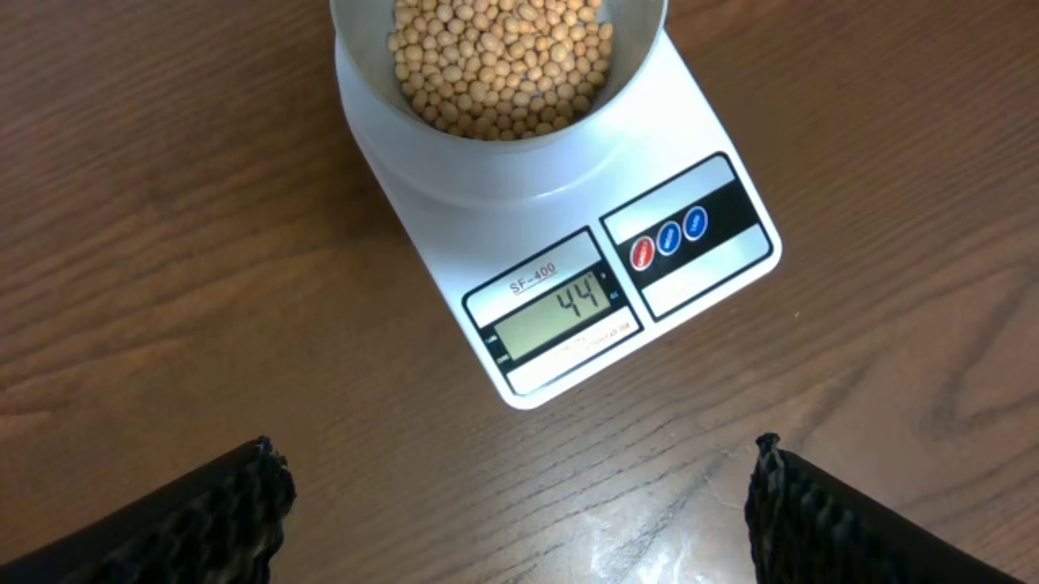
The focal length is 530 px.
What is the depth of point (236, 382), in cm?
25.7
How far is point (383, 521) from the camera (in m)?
0.254
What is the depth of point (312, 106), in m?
0.266
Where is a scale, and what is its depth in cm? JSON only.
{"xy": [575, 268], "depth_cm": 24.3}
